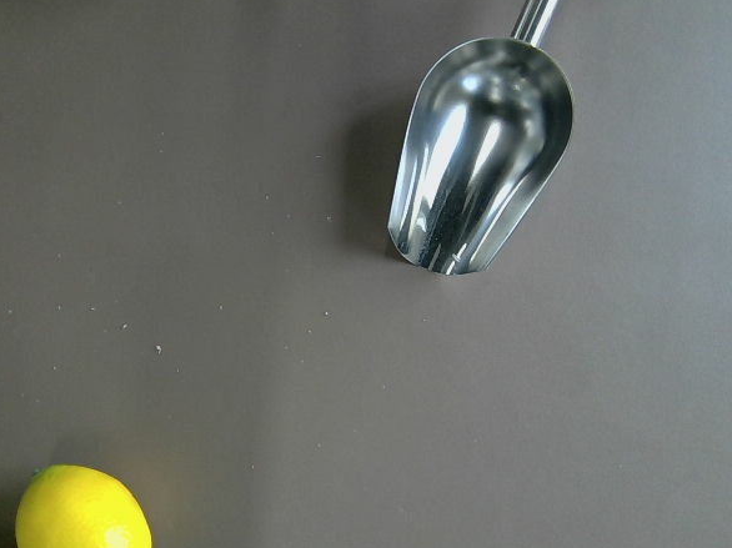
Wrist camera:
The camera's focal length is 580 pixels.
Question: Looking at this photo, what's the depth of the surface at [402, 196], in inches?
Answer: Somewhere near 14.6 inches.

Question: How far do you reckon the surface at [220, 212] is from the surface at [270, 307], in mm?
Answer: Estimated: 73 millimeters.

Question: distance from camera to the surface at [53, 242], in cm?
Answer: Close to 38.4 centimeters.

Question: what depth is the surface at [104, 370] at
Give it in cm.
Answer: I'd estimate 38.2 centimeters.

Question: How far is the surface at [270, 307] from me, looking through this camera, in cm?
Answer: Maybe 38.8 centimeters.

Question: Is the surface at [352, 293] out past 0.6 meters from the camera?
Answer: No.

